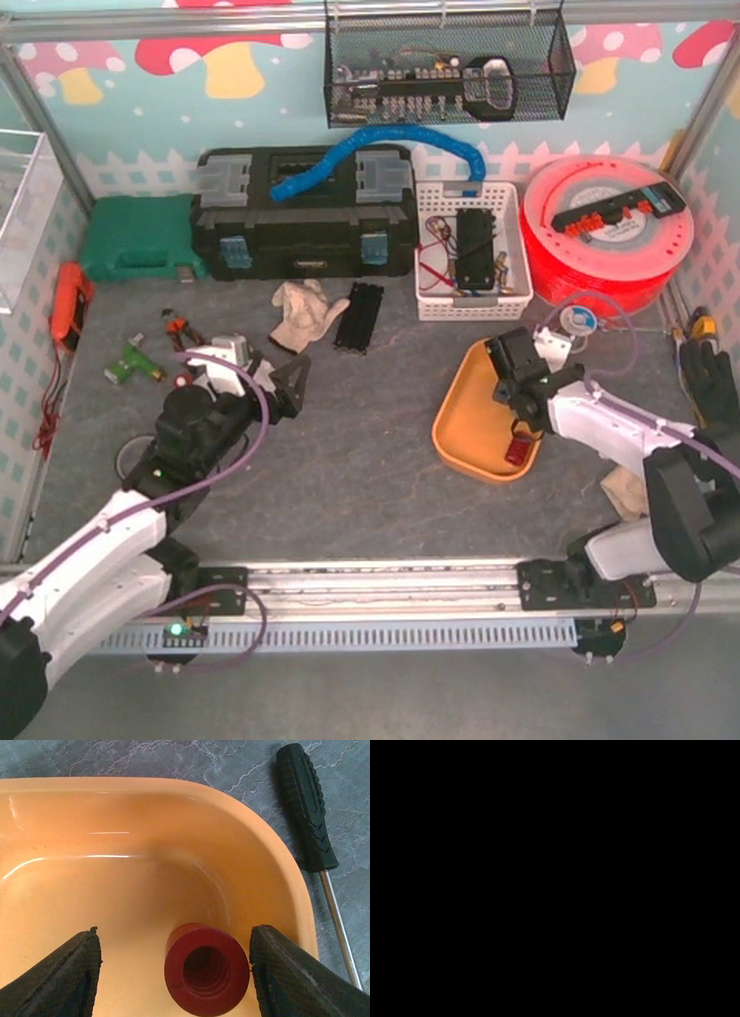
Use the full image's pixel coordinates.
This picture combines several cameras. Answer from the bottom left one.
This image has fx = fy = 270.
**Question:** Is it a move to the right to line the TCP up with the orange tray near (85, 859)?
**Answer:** No.

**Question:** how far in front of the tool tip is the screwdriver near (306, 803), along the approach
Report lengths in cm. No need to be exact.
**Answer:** 7 cm.

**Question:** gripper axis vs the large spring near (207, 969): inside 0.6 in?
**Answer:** No.

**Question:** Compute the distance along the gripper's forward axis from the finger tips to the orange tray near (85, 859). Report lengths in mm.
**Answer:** 61 mm.

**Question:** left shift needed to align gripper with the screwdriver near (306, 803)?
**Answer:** No.

